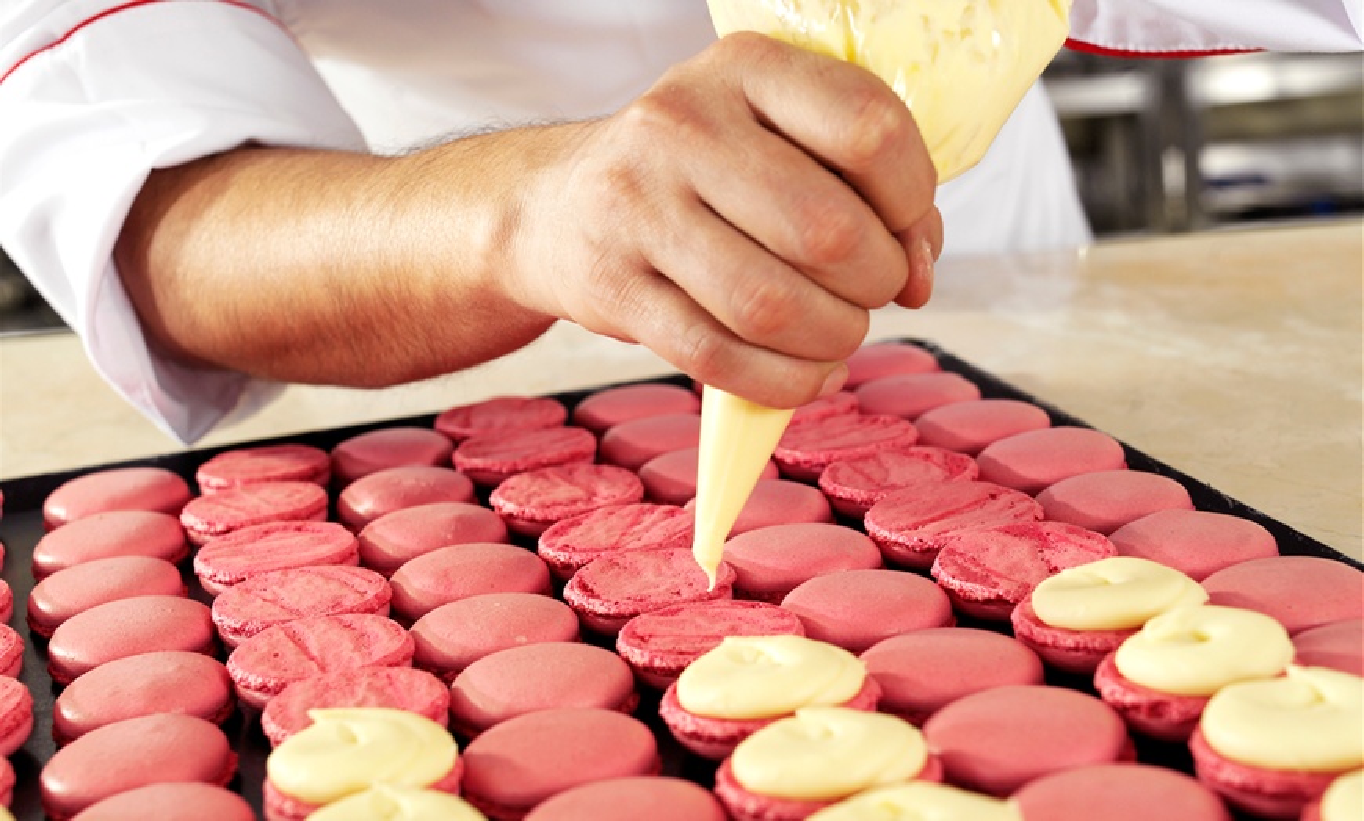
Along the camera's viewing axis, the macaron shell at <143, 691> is 0.52 meters out.
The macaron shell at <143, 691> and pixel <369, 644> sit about 0.06 meters from each other.
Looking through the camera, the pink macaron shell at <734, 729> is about 0.48 meters away.
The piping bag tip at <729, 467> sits 0.50 meters from the camera.
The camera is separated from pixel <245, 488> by 0.66 meters.
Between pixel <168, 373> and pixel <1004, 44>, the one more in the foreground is pixel <1004, 44>.
